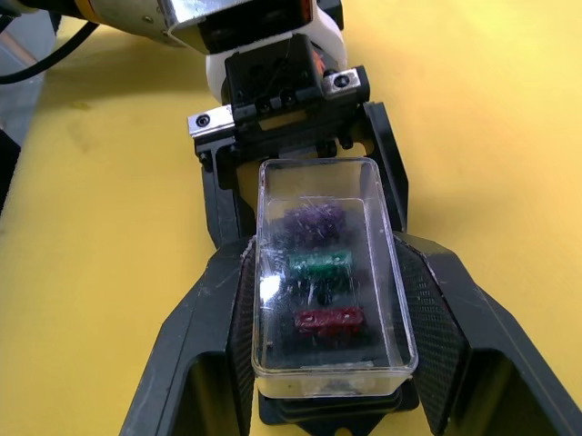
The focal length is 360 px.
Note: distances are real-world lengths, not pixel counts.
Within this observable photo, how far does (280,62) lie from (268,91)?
0.012 m

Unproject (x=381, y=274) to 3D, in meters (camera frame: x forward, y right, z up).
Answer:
(0.095, 0.023, -0.016)

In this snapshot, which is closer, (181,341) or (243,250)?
(181,341)

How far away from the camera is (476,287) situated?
0.068 m

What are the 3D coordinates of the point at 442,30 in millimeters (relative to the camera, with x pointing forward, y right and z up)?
(232, 98, 122)

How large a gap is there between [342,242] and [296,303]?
2.3 centimetres

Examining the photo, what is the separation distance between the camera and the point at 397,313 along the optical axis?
3.34 inches

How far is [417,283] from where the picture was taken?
8.0cm

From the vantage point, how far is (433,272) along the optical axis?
7.3 centimetres

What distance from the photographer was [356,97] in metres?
0.137

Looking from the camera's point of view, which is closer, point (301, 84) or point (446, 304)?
point (446, 304)

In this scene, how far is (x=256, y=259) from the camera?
94 mm

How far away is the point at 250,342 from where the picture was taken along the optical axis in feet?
0.256

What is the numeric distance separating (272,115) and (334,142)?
0.040 metres

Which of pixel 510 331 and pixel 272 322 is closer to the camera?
pixel 510 331

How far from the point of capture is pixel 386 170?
0.133 meters

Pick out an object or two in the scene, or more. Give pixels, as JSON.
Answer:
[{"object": "clear cover", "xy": [326, 272]}]

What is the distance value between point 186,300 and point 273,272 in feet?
0.104
